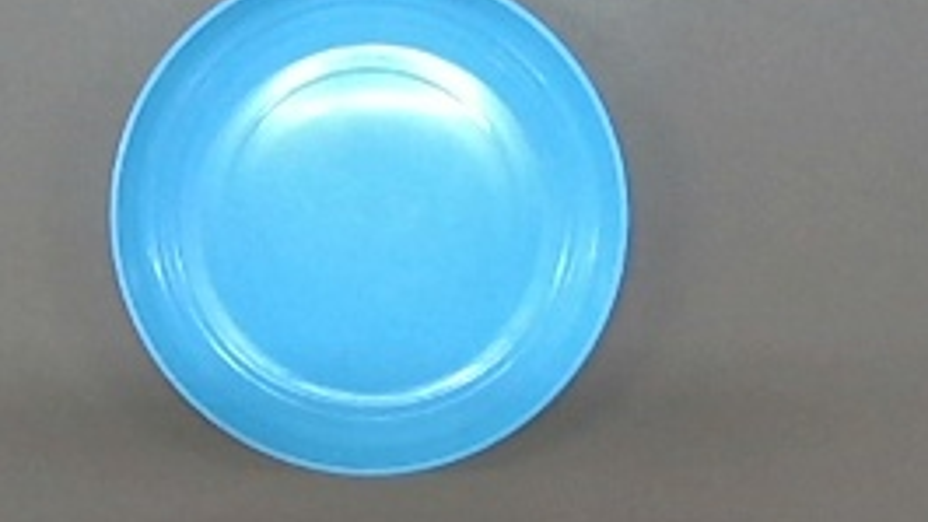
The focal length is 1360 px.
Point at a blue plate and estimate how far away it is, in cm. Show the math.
Location: (365, 180)
Edges: (113, 217), (625, 217)
Apparent span = 625 - 113 = 512 px
Actual span ~ 19.5 cm
Depth = focal length * actual span / apparent span = 1360 * 19.5 / 512 = 51.8 cm
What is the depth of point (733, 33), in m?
0.528
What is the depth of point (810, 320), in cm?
54.8
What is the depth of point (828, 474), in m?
0.559
